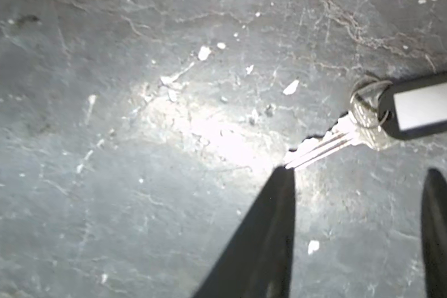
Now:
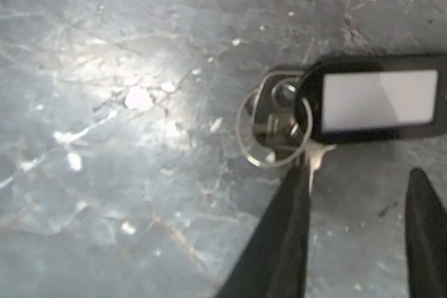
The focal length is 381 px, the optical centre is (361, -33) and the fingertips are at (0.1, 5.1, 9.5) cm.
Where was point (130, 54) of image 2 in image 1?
[199, 26]
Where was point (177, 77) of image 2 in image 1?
[225, 39]
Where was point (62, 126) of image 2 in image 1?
[165, 73]
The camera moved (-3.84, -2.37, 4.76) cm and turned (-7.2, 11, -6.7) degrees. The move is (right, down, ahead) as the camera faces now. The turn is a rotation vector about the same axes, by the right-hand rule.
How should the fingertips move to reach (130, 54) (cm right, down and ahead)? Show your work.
Same point in image 1: (199, 26)
Lens distortion: small
Corrected for the turn = (199, 26) rotated by (7.2, -11, 6.7) degrees = (102, -44)
Parallax in y = -44 − 54 = -98 px
Pixels from centre = -44 − (-33) = -11 px
Depth = (focal length × move down − pixels from centre × move ahead) ÷ parallax = (381 × (-2.37) − (-11) × 4.76) ÷ (-98) = (-902.97 − (-52.36)) ÷ (-98) = -850.61 ÷ (-98) = 8.7 cm
Right of the camera ≈ -5.3 cm
Down from the camera ≈ 1.8 cm
From the fingertips = (right, down, depth) − fingertips = (-5.3, 1.8, 8.7) − (0.1, 5.1, 9.5) = (-5.4, -3.3, -0.8) cm
Between the fingers? no
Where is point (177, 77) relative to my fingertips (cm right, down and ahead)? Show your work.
Same point in image 1: (225, 39)
Lens distortion: small
Corrected for the turn = (225, 39) rotated by (7.2, -11, 6.7) degrees = (132, -27)
Parallax in y = -27 − 77 = -104 px
Pixels from centre = -27 − (-33) = 6 px
Depth = (focal length × move down − pixels from centre × move ahead) ÷ parallax = (381 × (-2.37) − 6 × 4.76) ÷ (-104) = (-902.97 − 28.56) ÷ (-104) = -931.53 ÷ (-104) = 9.0 cm
Right of the camera ≈ -4.3 cm
Down from the camera ≈ 2.4 cm
From the fingertips = (right, down, depth) − fingertips = (-4.3, 2.4, 9.0) − (0.1, 5.1, 9.5) = (-4.4, -2.7, -0.5) cm
Between the fingers? no
